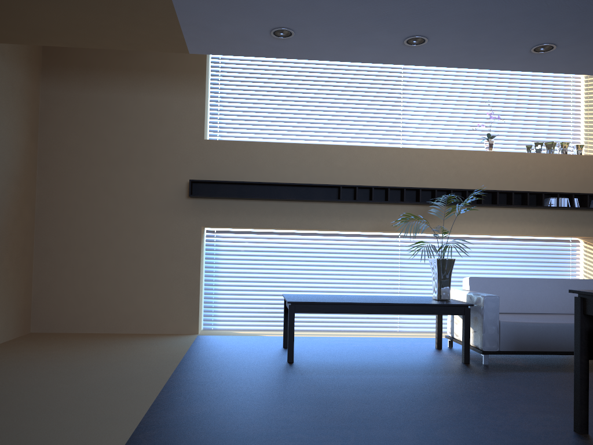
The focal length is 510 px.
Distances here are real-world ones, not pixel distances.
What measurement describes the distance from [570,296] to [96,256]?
581 cm

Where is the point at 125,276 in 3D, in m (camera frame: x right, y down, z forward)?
(-2.19, 0.52, 6.59)

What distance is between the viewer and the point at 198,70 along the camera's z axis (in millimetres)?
6741

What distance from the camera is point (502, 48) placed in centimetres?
478

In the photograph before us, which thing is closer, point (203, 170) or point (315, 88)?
point (203, 170)

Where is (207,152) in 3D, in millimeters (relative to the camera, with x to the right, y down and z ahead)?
(-1171, -1090, 6718)

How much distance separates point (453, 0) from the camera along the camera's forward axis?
3.89m

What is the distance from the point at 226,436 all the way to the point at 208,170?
4.29m

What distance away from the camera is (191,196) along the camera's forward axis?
21.4 feet

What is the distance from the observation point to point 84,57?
6626mm

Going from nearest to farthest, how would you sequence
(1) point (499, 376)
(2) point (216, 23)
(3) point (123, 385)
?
(3) point (123, 385), (2) point (216, 23), (1) point (499, 376)

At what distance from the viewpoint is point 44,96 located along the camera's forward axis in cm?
657

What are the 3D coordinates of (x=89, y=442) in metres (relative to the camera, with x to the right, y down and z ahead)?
(-1.16, 1.15, 2.87)

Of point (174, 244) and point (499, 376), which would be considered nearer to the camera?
point (499, 376)

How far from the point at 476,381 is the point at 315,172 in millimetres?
3420

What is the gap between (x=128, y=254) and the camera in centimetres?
660

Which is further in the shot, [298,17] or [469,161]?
[469,161]

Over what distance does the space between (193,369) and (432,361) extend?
2.41 meters

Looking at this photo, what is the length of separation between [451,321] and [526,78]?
3944 mm

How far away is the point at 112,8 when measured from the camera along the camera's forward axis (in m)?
4.16

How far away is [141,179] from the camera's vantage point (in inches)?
261

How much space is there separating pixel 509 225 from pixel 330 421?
188 inches

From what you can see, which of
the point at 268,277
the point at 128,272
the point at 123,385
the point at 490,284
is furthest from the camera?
the point at 268,277
